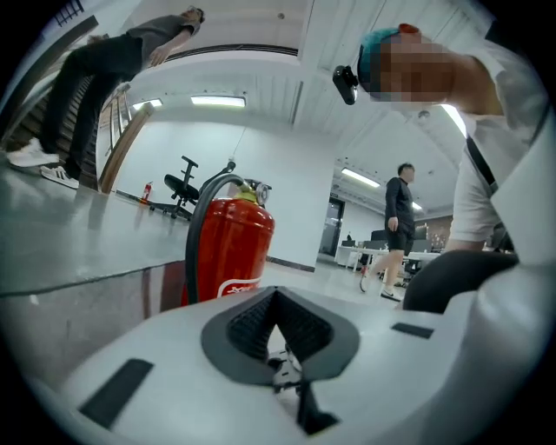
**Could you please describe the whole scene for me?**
This is a wide-angle view of a bright indoor workspace with white walls and ceiling lights, and a red fire extinguisher stands just beyond the gripper. A person in a white top leans in on the right, while two other people in dark clothes are further away. Desks can be seen in the background.

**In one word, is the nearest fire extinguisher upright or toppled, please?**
Upright

**Now find how far the extinguisher @ (228,249) is from the point @ (180,186). [m] Tell me briefly.**
~1.68 metres

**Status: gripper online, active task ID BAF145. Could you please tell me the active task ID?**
The active task ID is BAF145.

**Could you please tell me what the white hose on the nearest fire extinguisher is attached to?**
The hose is black, not white.

**In this picture, how far from the camera is the extinguisher @ (228,249), in m? Tell me briefly.**
Maybe 0.17 metres.

**Tell me if the surface at (336,271) is farther away than the surface at (169,179). (Y/N)**
Y

**camera to the point @ (180,186) distance pls
[m] Tell me briefly.**
Approximately 1.35 metres.

